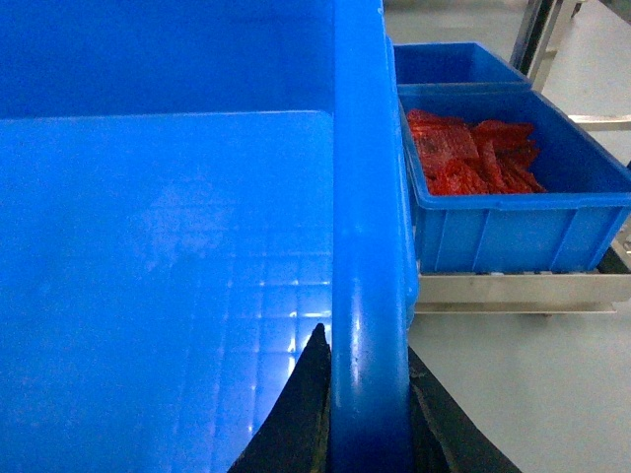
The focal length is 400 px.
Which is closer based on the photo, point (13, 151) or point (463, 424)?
point (463, 424)

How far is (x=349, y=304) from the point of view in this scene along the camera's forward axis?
8.5 centimetres

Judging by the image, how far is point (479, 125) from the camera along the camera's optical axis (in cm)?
91.3

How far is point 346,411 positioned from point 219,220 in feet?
0.735

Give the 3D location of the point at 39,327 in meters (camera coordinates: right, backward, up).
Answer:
(-0.182, -0.251, -0.054)

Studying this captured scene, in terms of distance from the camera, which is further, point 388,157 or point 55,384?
point 55,384

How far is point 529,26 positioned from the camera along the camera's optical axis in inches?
38.37

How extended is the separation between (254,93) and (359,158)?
0.231m

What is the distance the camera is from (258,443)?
0.063 meters

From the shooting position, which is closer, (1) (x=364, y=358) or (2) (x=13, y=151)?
(1) (x=364, y=358)

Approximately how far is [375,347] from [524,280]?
0.759m

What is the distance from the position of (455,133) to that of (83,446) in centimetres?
88.0

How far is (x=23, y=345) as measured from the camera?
0.249 meters

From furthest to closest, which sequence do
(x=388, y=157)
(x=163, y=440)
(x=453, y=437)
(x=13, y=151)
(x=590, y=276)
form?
(x=590, y=276), (x=13, y=151), (x=163, y=440), (x=388, y=157), (x=453, y=437)

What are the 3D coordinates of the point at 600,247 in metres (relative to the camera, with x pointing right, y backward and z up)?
(0.495, -0.700, -0.007)

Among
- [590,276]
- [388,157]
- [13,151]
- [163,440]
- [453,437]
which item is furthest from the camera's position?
[590,276]

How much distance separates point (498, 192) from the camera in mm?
802

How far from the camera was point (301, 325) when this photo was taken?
9.79 inches

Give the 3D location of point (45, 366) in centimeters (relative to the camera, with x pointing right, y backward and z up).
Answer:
(-17.1, -24.2, -7.5)

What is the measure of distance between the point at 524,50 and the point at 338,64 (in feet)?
3.671

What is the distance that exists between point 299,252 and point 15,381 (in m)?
0.193

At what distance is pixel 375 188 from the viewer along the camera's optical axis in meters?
0.096

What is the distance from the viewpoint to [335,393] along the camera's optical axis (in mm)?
74
